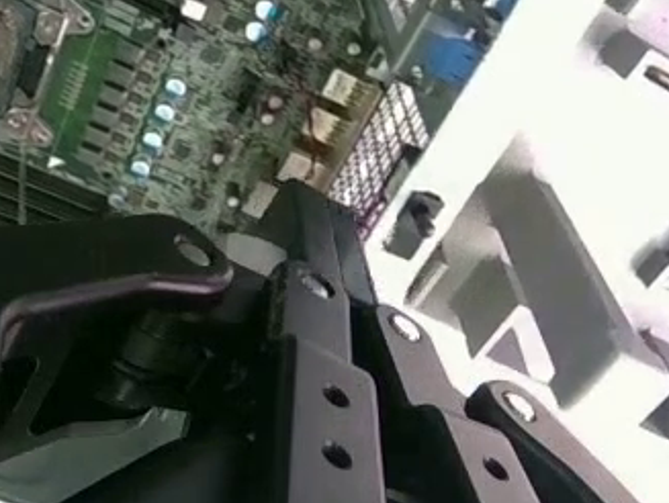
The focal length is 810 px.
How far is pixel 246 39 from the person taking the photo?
33.7cm

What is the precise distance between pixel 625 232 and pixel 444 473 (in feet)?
1.110

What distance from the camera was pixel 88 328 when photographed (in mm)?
101

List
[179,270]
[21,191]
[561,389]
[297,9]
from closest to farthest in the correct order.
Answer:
[179,270], [561,389], [297,9], [21,191]

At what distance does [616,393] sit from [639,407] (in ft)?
0.038

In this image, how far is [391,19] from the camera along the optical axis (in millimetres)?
260

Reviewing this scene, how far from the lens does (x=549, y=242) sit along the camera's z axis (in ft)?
1.150

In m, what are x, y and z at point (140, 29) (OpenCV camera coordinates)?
(-0.081, -0.092, 0.332)

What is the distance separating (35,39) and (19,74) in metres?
0.017

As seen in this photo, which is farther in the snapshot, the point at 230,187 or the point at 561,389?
the point at 230,187

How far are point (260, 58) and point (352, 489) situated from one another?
0.282 m

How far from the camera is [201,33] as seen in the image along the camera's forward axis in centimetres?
33.4

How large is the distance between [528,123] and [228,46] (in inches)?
5.51

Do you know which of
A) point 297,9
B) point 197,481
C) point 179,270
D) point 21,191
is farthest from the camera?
point 21,191

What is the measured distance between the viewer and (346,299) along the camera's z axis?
126 millimetres

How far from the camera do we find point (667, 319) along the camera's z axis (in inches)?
17.19

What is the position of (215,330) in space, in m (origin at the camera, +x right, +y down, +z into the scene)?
(-0.017, 0.011, 0.111)

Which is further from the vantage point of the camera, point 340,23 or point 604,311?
point 340,23

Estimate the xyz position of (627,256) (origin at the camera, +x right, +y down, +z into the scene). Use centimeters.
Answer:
(14.4, 0.3, 41.6)

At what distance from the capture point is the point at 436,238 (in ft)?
0.702

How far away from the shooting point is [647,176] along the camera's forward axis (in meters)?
0.393

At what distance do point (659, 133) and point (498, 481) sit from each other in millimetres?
324

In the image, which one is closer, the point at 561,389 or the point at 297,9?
the point at 561,389
